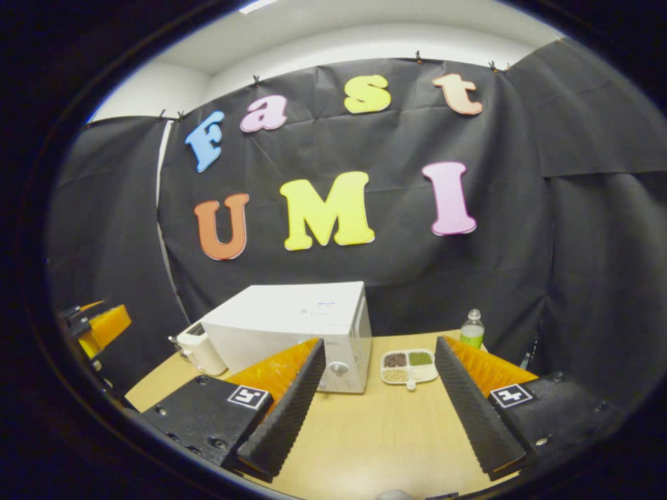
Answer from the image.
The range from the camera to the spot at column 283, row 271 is 36.3 inches.
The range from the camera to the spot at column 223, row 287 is 39.4 inches.
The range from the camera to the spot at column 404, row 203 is 30.4 inches.
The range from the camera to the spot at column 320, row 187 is 33.0 inches.
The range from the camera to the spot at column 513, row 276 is 26.7 inches.
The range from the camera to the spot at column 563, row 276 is 20.3 inches.
